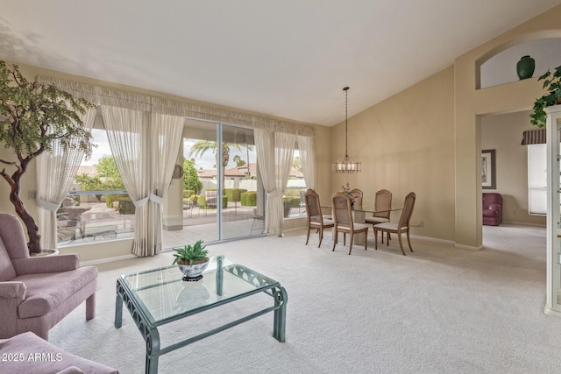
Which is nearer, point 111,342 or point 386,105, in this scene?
point 111,342

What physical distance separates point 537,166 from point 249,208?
7.33 m

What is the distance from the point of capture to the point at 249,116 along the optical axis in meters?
5.39

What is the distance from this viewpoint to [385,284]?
10.0 ft

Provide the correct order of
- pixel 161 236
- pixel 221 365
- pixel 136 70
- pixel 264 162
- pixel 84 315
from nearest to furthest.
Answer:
pixel 221 365 → pixel 84 315 → pixel 136 70 → pixel 161 236 → pixel 264 162

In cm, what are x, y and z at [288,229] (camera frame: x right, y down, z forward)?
(20, 104, 630)

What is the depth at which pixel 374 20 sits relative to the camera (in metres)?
3.39

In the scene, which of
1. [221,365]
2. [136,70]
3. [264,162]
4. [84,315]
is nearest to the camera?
[221,365]

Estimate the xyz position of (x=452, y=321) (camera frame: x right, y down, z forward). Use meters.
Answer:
(1.48, 1.15, 2.24)

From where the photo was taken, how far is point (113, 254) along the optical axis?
13.0 feet

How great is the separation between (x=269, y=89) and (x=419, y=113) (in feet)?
10.2

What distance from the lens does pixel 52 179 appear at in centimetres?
340

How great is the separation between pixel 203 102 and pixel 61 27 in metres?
2.23

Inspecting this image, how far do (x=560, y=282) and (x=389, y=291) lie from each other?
57.2 inches

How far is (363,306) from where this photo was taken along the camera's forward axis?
250 centimetres

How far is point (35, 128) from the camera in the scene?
103 inches

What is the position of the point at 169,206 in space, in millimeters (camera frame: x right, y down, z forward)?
(-1921, 334, 4523)

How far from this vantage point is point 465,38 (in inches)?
163

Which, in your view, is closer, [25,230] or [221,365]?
[221,365]

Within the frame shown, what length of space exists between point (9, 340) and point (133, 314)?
1.93 feet

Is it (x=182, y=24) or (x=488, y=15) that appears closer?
(x=182, y=24)

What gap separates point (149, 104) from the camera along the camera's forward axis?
414cm

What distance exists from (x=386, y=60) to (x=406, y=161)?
2.18 meters
